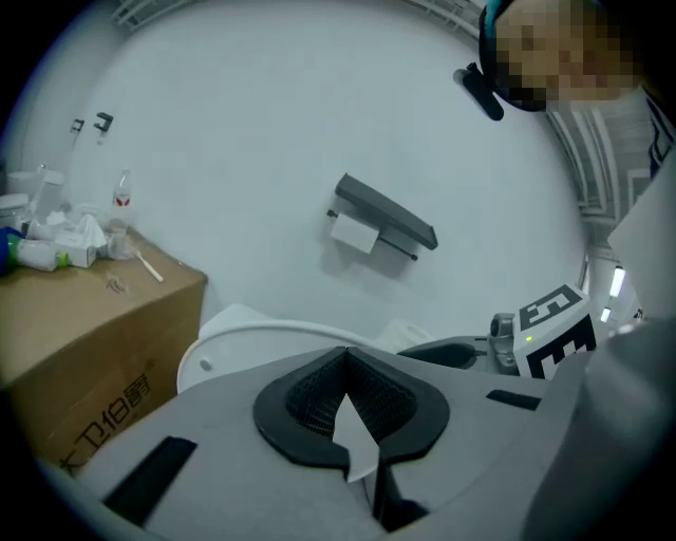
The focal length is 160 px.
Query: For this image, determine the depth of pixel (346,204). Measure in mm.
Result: 413
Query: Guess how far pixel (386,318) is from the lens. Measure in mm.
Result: 501
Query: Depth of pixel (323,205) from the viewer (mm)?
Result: 410
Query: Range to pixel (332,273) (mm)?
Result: 452
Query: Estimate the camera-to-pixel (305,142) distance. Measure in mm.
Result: 367
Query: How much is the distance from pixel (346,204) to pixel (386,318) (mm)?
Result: 371
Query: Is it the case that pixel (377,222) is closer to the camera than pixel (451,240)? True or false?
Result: True
